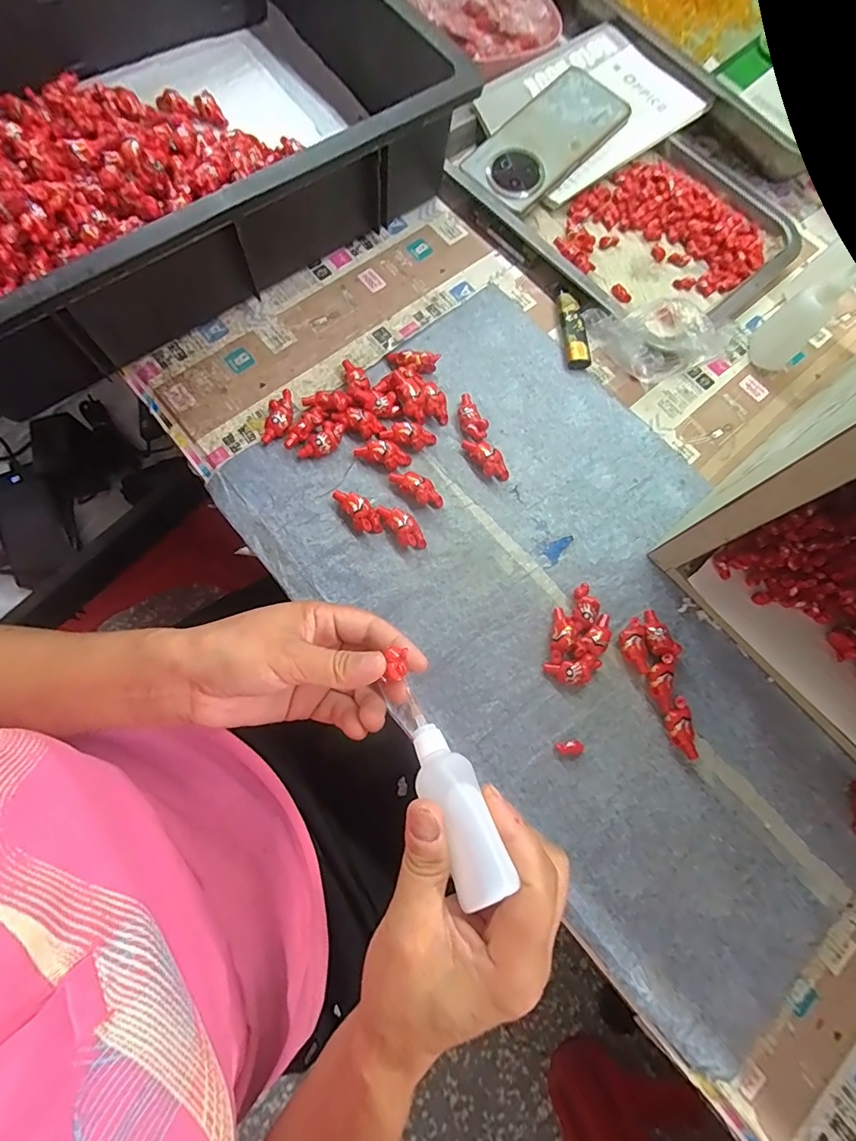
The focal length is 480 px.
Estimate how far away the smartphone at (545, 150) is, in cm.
44.3
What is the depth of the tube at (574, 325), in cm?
40.8
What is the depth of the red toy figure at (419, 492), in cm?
35.8
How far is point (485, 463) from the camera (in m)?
0.36
